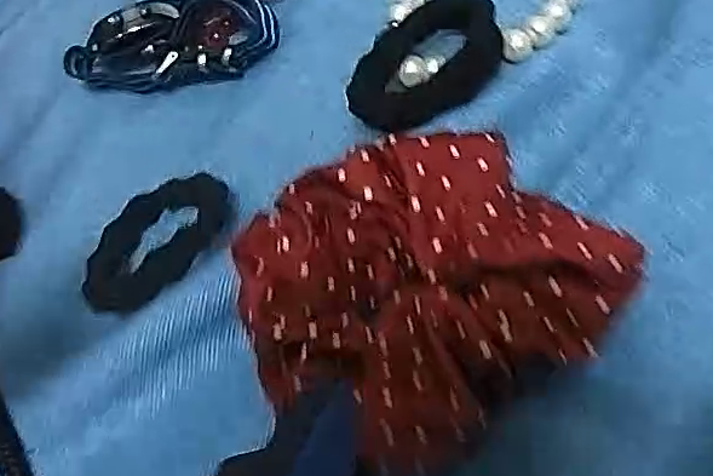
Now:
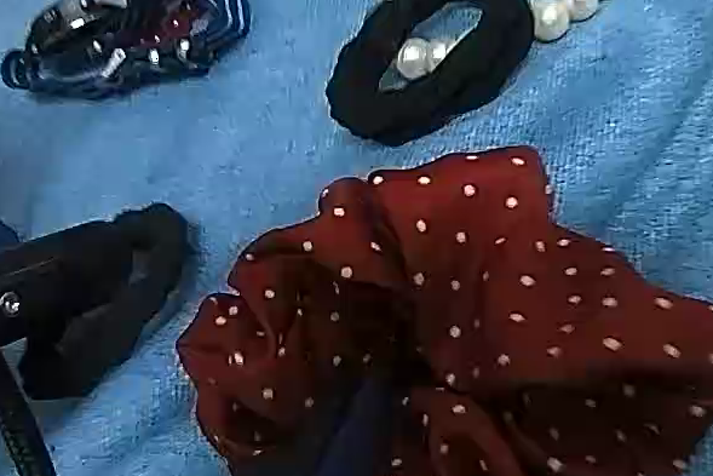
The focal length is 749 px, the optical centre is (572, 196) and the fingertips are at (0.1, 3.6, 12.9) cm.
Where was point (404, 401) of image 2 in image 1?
[400, 291]
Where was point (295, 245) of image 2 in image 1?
[328, 176]
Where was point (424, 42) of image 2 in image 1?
[420, 59]
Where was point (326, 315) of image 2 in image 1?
[344, 231]
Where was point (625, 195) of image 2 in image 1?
[563, 170]
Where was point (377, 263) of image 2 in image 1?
[386, 192]
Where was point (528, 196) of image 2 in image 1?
[494, 162]
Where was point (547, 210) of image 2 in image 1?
[507, 175]
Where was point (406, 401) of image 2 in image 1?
[401, 291]
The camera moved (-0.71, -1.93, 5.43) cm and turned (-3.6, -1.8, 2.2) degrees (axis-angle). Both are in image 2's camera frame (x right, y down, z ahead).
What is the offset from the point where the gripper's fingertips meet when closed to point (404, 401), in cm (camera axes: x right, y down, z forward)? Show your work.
Match in image 1: (400, 291)
Lens distortion: small
With the camera's turn undone = (400, 291) rotated by (3.6, 1.8, -2.2) degrees = (428, 249)
Shift in y = 249 - 401 = -152 px
Pixels from centre = 249 - 196 = 53 px
Depth = (focal length * move down - pixels from centre * move ahead) / shift = (749 * (-1.93) - 53 * 5.43) / (-152) = (-1445.57 - 287.79) / (-152) = -1733.36 / (-152) = 11.4 cm
Right of the camera ~ -2.7 cm
Down from the camera ~ 3.3 cm
Offset = (right, down, depth) - fingertips = (-2.7, 3.3, 11.4) - (0.1, 3.6, 12.9) = (-2.8, -0.3, -1.5) cm
Between the fingers? maybe
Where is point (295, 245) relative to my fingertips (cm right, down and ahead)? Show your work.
Match in image 1: (328, 176)
Lens distortion: small
With the camera's turn undone = (328, 176) rotated by (3.6, 1.8, -2.2) degrees = (352, 138)
Shift in y = 138 - 245 = -107 px
Pixels from centre = 138 - 196 = -58 px
Depth = (focal length * move down - pixels from centre * move ahead) / shift = (749 * (-1.93) - (-58) * 5.43) / (-107) = (-1445.57 - (-314.94)) / (-107) = -1130.63 / (-107) = 10.6 cm
Right of the camera = (x - centre x) * depth / focal length = (295 - 572) * 10.6 / 749 = -3.9 cm
Down from the camera = (y - centre y) * depth / focal length = (245 - 196) * 10.6 / 749 = 0.7 cm
Offset = (right, down, depth) - fingertips = (-3.9, 0.7, 10.6) - (0.1, 3.6, 12.9) = (-4.0, -2.9, -2.3) cm
Between the fingers? no
